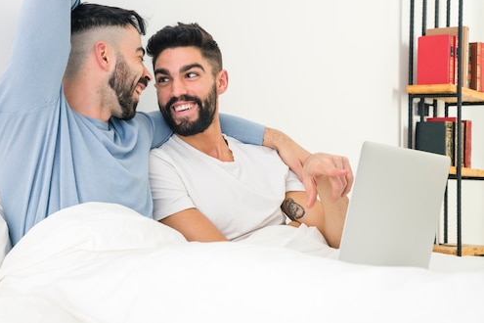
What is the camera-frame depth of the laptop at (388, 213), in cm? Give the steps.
Edge pixels: (405, 148), (382, 266)
Real span parallel to the image plane ≈ 18.6 cm
Span in pixels = √((405 − 382)² + (266 − 148)²) = 120 px
Focal length ≈ 690 px
Depth = focal length × real span ÷ span in pixels = 690 × 18.6 ÷ 120 = 107.0 cm
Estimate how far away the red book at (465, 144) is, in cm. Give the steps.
Edge pixels: (430, 118), (470, 167)
Real span parallel to the image plane ≈ 28.9 cm
Span in pixels = √((470 − 430)² + (167 − 118)²) = 63 px
Depth = focal length × real span ÷ span in pixels = 690 × 28.9 ÷ 63 = 316.5 cm
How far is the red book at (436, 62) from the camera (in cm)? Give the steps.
Edge pixels: (436, 34), (436, 84)
Real span parallel to the image plane ≈ 21.7 cm
Span in pixels = 84 − 34 = 50 px
Depth = focal length × real span ÷ span in pixels = 690 × 21.7 ÷ 50 = 299.5 cm
